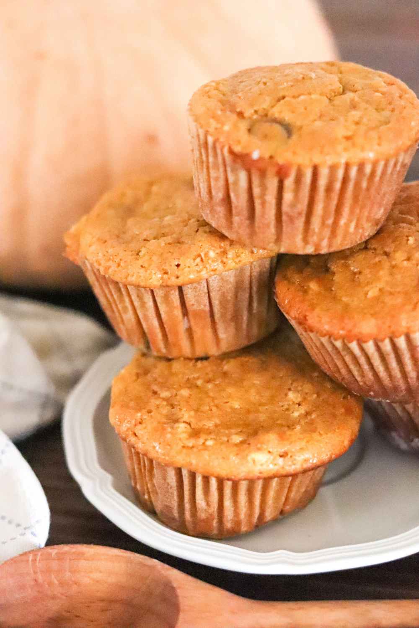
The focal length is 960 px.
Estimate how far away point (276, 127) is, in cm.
24.8
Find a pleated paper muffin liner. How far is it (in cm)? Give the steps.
Pixel: (215, 497)
Endpoints: (134, 490), (308, 503)
Apparent size = √((308 - 134)² + (503 - 490)²) = 174 px
True size ≈ 5.0 cm
Depth = focal length × true size / apparent size = 960 × 5.0 / 174 = 27.6 cm
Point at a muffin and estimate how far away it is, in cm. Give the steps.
Pixel: (230, 434)
Endpoints: (125, 451), (360, 414)
Apparent size = √((360 - 125)² + (451 - 414)²) = 238 px
True size ≈ 6.8 cm
Depth = focal length × true size / apparent size = 960 × 6.8 / 238 = 27.4 cm
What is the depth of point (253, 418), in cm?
27.1
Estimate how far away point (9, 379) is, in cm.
32.1
